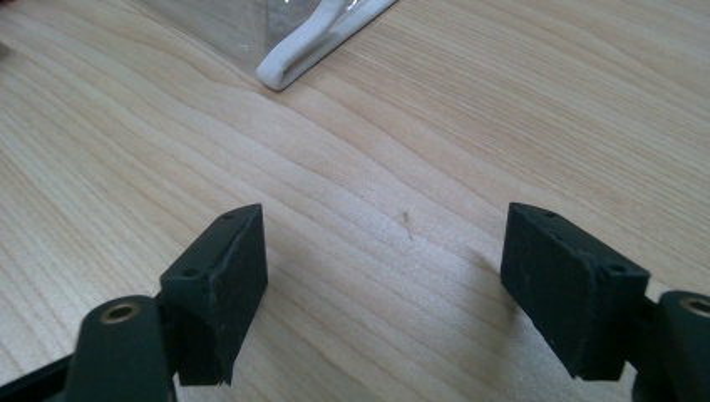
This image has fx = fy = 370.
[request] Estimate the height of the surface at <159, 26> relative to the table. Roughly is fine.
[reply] 0.00 m
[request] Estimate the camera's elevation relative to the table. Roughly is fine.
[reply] 0.10 m
